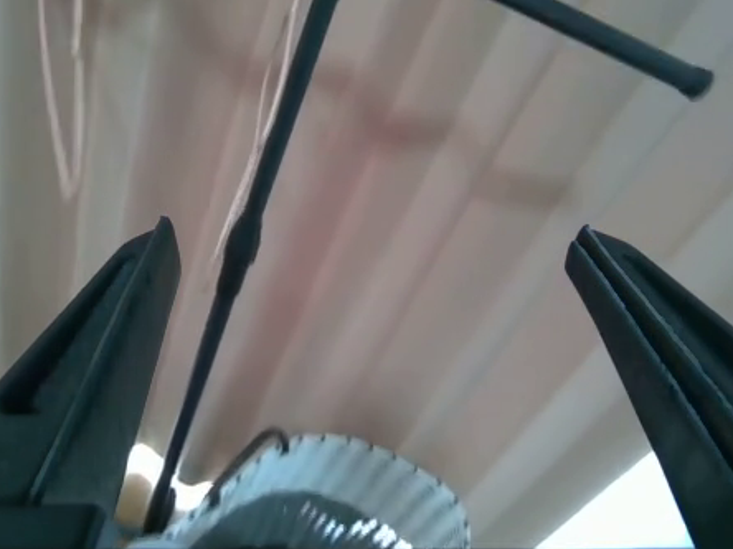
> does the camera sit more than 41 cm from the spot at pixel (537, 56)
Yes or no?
Yes
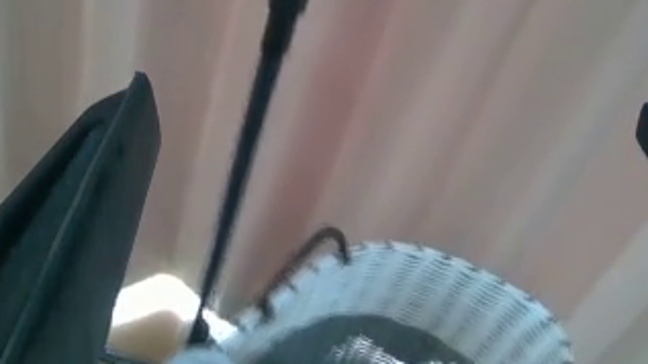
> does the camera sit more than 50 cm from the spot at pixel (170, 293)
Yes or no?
Yes
